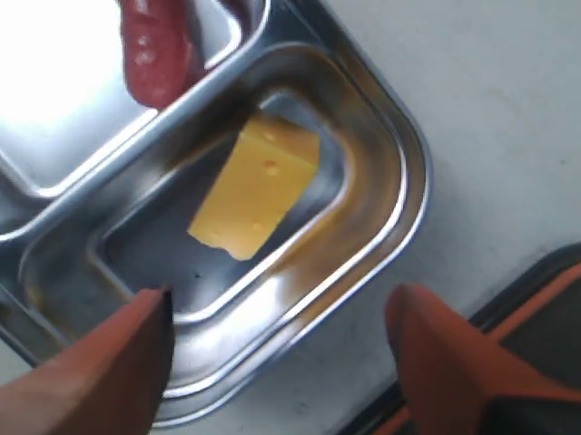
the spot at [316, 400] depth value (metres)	0.225
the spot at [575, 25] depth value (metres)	0.217
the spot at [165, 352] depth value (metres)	0.107
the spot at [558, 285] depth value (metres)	0.218
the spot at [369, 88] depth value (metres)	0.152
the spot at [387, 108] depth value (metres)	0.151
